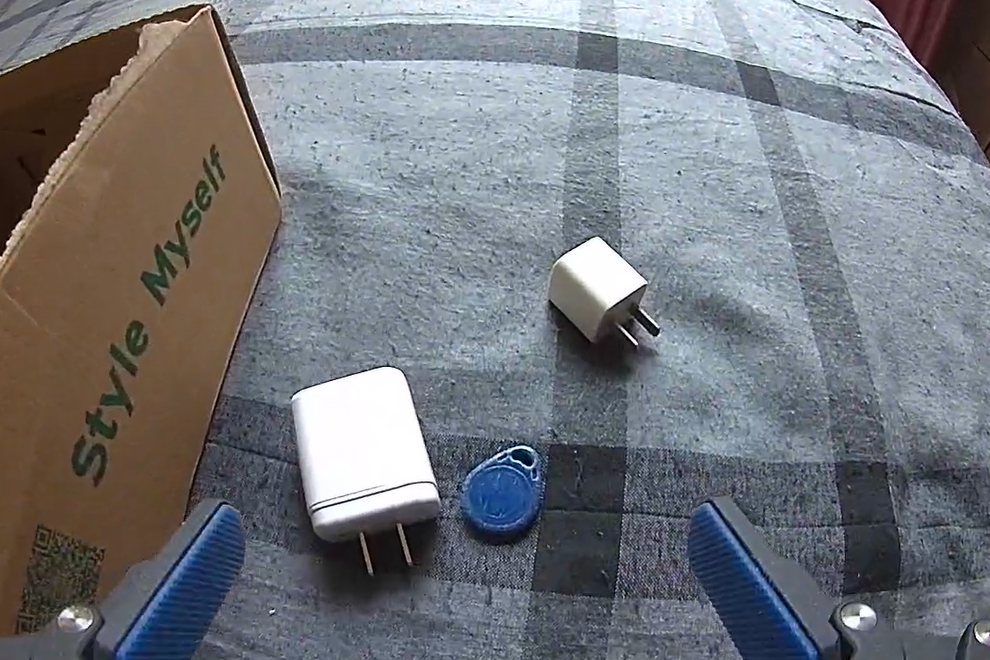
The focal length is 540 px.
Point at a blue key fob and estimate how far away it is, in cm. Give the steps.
Position in the image: (502, 493)
Opposite edges: (460, 488), (543, 497)
Apparent size = √((543 − 460)² + (497 − 488)²) = 83 px
Physical size ≈ 2.8 cm
Distance = focal length × physical size / apparent size = 540 × 2.8 / 83 = 18.2 cm
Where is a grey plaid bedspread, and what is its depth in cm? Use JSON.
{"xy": [656, 106], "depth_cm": 28.9}
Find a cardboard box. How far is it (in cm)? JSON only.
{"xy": [128, 299], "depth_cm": 14.0}
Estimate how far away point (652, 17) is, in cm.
35.1
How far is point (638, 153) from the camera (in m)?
0.27
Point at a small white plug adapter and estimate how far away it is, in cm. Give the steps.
Position in the image: (599, 290)
Opposite edges: (561, 256), (634, 328)
Apparent size = √((634 − 561)² + (328 − 256)²) = 103 px
Physical size ≈ 4.1 cm
Distance = focal length × physical size / apparent size = 540 × 4.1 / 103 = 21.5 cm
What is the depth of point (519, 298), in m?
0.22
